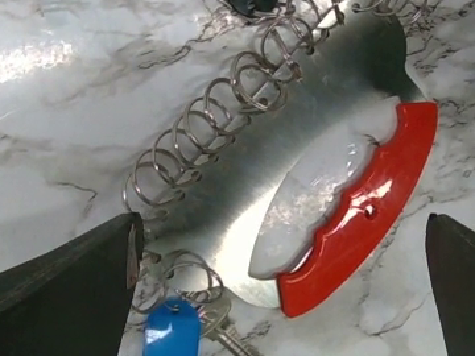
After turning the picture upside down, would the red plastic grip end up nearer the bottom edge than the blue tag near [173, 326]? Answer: yes
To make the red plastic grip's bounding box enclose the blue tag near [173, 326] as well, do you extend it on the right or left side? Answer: left
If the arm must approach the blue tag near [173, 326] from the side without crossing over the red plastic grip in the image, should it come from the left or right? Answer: left
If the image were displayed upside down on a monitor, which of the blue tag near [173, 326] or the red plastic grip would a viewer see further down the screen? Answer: the red plastic grip
